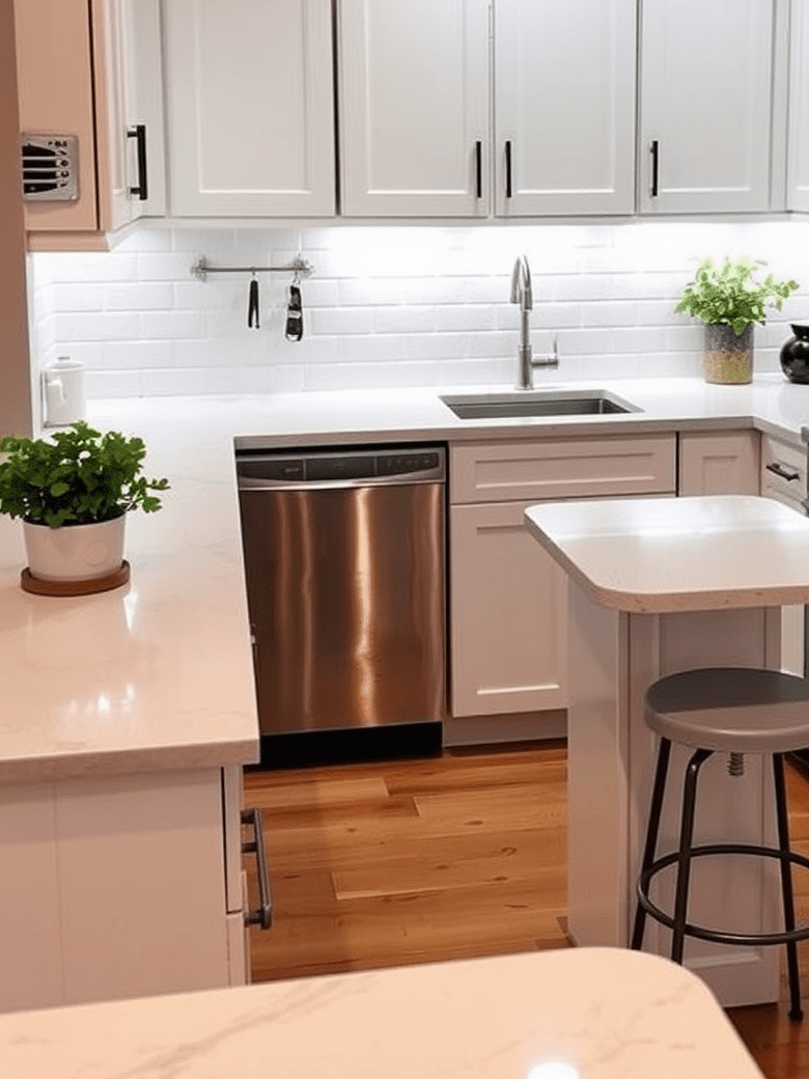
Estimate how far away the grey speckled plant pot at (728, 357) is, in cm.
440.2
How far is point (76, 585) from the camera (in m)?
2.186
